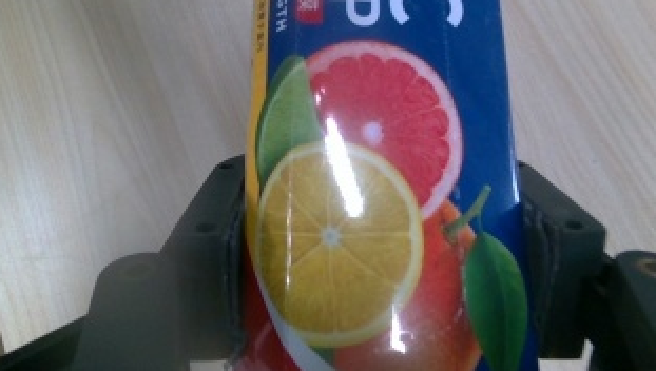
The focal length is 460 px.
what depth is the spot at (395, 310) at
2.5 inches
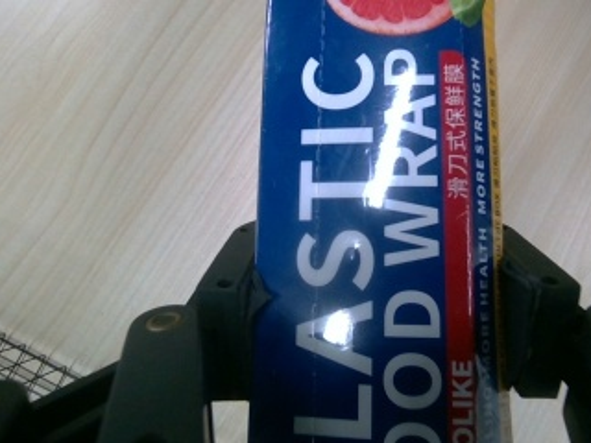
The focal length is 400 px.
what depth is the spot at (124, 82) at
10.0 inches
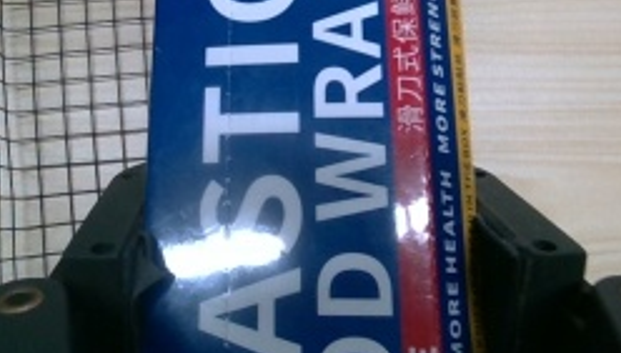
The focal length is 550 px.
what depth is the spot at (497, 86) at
10.7 inches
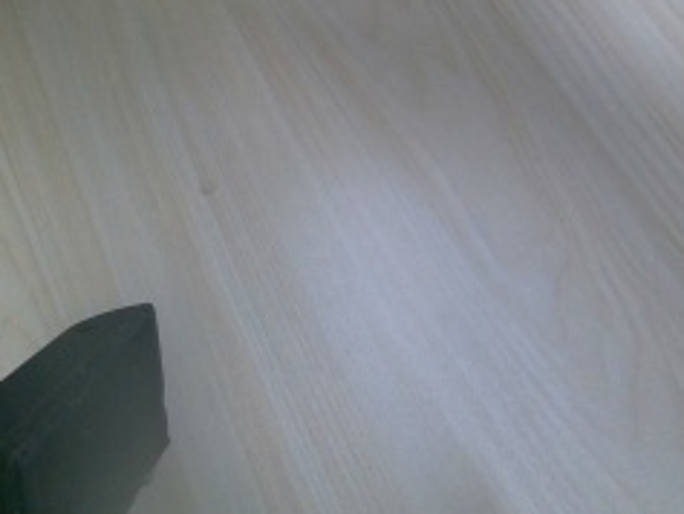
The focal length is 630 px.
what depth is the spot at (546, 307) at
8.1 inches
